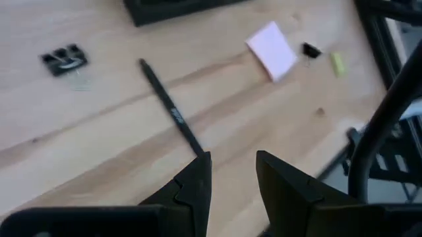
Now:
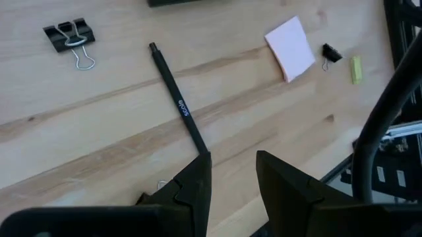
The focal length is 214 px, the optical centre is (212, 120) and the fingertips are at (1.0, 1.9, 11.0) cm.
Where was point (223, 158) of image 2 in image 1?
[222, 161]
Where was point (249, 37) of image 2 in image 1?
[231, 44]
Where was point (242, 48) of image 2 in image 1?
[226, 54]
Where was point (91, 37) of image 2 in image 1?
[84, 59]
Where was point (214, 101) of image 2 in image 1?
[206, 106]
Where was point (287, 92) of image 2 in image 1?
[275, 91]
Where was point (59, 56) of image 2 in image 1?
[56, 80]
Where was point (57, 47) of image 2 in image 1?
[53, 71]
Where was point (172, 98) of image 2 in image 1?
[166, 108]
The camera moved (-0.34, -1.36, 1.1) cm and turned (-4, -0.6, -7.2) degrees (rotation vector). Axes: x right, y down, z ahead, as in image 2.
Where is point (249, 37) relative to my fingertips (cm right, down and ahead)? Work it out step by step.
Match in image 1: (231, 44)
Lens distortion: small
Without the rotation = (231, 44) rotated by (4, 0.6, 7.2) degrees = (244, 30)
Disparity in y = 30 - 37 = -7 px, too small to triangulate
Estimated depth: about 28.2 cm
Right of the camera = (x - centre x) * depth / focal length = (249 - 212) * 28.2 / 214 = 4.9 cm
Down from the camera = (y - centre y) * depth / focal length = (37 - 120) * 28.2 / 214 = -10.9 cm
Offset = (right, down, depth) - fingertips = (4.9, -10.9, 28.2) - (1.0, 1.9, 11.0) = (3.9, -12.8, 17.2) cm
Between the fingers? no
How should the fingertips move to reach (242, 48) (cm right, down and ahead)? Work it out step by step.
Match in image 1: (226, 54)
Lens distortion: small
Without the rotation = (226, 54) rotated by (4, 0.6, 7.2) degrees = (238, 40)
Disparity in y = 40 - 48 = -8 px, too small to triangulate
Estimated depth: about 27.6 cm
Right of the camera = (x - centre x) * depth / focal length = (242 - 212) * 27.6 / 214 = 3.9 cm
Down from the camera = (y - centre y) * depth / focal length = (48 - 120) * 27.6 / 214 = -9.3 cm
Offset = (right, down, depth) - fingertips = (3.9, -9.3, 27.6) - (1.0, 1.9, 11.0) = (2.9, -11.2, 16.6) cm
Between the fingers? no
